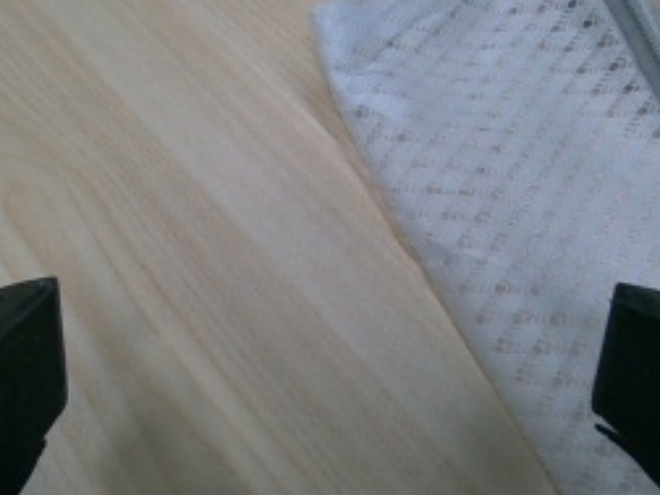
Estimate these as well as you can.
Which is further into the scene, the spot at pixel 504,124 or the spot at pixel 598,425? spot at pixel 504,124
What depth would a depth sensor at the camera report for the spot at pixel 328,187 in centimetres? 13.6
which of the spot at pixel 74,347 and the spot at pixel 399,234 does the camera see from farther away spot at pixel 399,234
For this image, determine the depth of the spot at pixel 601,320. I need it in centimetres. 12.6
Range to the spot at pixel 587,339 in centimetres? 12.3
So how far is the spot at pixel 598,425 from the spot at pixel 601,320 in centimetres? 2.3
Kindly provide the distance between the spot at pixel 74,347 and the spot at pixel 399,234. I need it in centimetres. 7.5
